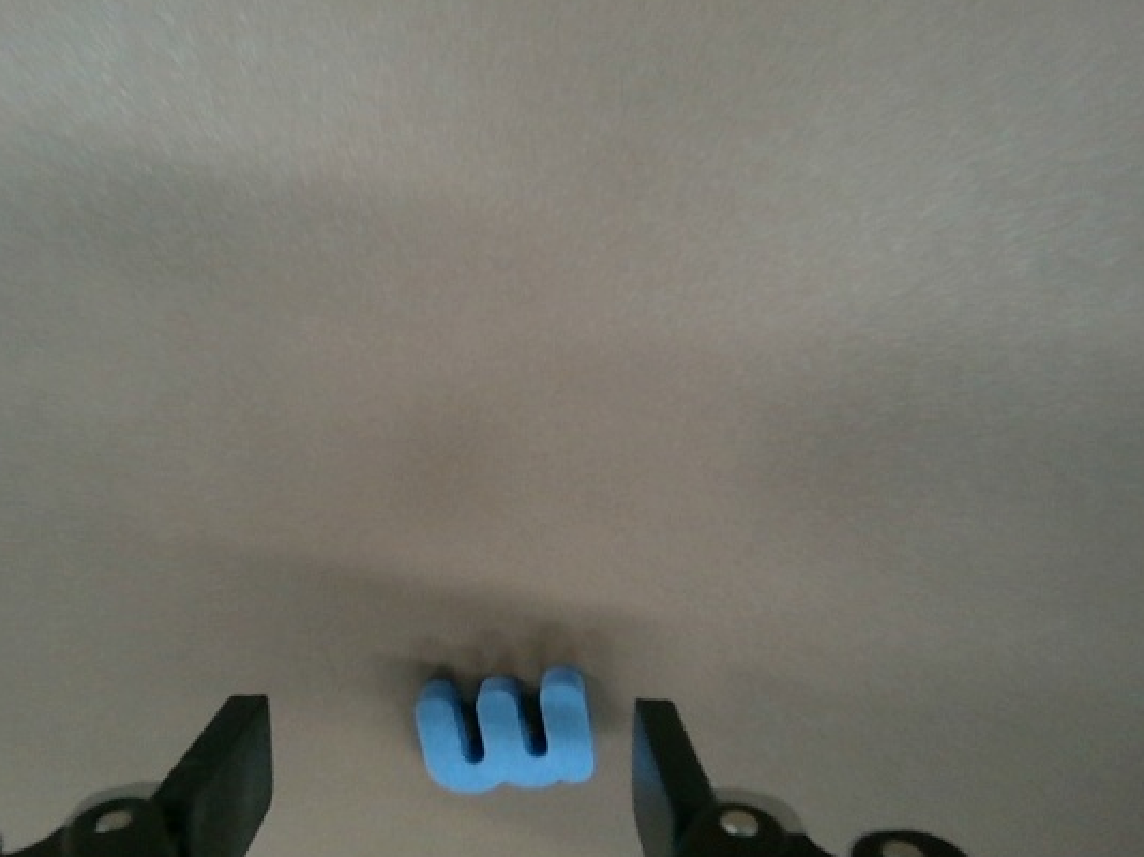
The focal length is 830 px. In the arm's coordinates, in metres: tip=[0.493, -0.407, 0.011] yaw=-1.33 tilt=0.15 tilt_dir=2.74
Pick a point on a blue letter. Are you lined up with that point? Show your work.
Blue letter: pixel (502, 731)
Where the gripper would land: (454, 743)
Offset right in the picture ≈ 0.010 m
Offset up in the picture ≈ 0.003 m
Picture right, in the arm's axes = (cos(yaw), sin(yaw)) = (cos(-1.33), sin(-1.33)) = (0.238, -0.971)
Picture up, in the arm's axes = (-sin(yaw), cos(yaw)) = (0.971, 0.238)
Move = offset right × picture right + offset up × picture up = 0.010 × (0.238, -0.971) + 0.003 × (0.971, 0.238) = (0.005, -0.009) m
New position = tip + move = (0.493, -0.407) + (0.005, -0.009) = (0.498, -0.416) m
Length of the move = √(0.005² + (-0.009)²) = 0.010 m
Lined up (within 0.02 m)? 0.010 < 0.02, so yes
